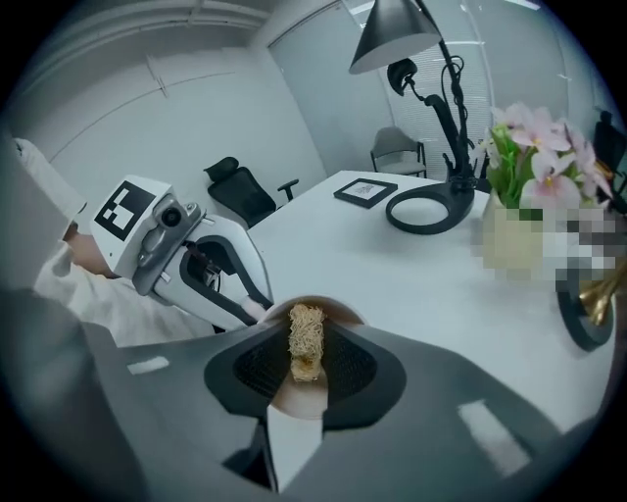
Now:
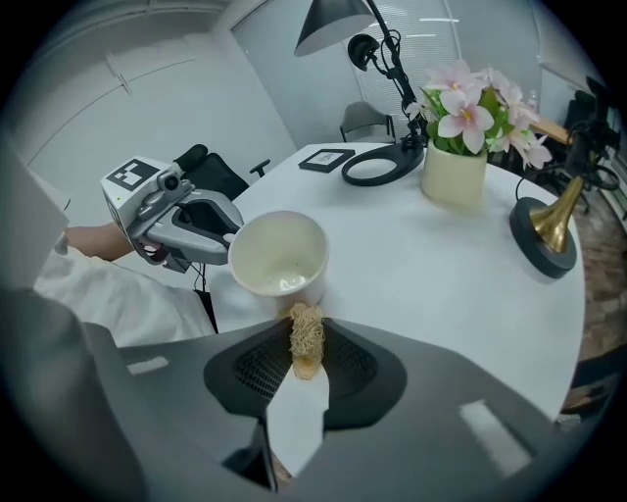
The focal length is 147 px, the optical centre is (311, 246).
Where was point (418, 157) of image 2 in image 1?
[471, 203]
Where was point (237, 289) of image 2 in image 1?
hidden
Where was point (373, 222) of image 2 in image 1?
[427, 284]
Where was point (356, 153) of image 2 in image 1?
[399, 189]
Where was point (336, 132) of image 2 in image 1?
[366, 157]
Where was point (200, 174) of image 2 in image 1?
[228, 186]
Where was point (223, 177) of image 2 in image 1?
[251, 192]
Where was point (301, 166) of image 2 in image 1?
[336, 195]
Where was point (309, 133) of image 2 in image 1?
[338, 155]
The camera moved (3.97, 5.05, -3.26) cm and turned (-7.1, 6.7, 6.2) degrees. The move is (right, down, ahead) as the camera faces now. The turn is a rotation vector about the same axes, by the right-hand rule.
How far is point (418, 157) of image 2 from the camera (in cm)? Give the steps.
Match in image 1: (471, 203)
Lens distortion: too large to triangulate
Estimated depth ~ 24.2 cm
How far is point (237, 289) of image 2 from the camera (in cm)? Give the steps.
Match in image 1: hidden, so can't triangulate
Estimated depth ~ 23.9 cm
